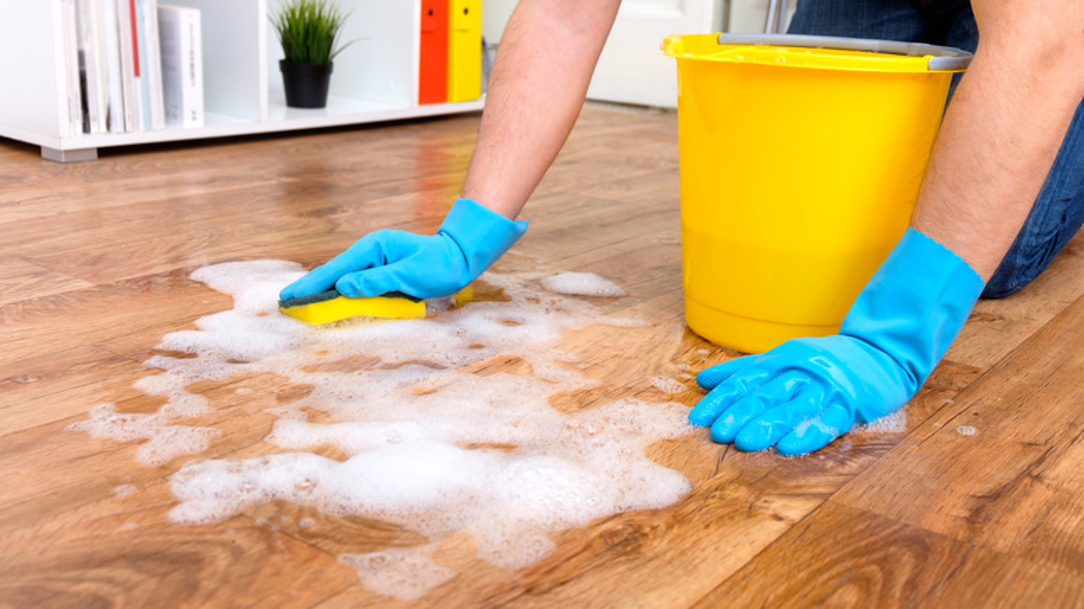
Question: For this image, determine the depth of the yellow bucket @ [797, 174]. Answer in metres. A rough figure will do. Tell me briefly.
Answer: The yellow bucket @ [797, 174] appears at a camera distance of 1.3 m.

Question: For this image, determine the depth of the yellow sponge @ [357, 306]. Answer in metres. A rough figure will do. Tell me briefly.
Answer: The yellow sponge @ [357, 306] appears at a camera distance of 1.4 m.

Question: For this image, determine the depth of the blue rubber glove @ [845, 359]. Answer in metres. A rough figure will do. Tell me briefly.
Answer: The blue rubber glove @ [845, 359] appears at a camera distance of 1.2 m.

Question: For this image, determine the depth of the surface at [204, 522]. Answer in metres. A rough figure will do. Tell me briefly.
Answer: The surface at [204, 522] appears at a camera distance of 1.0 m.

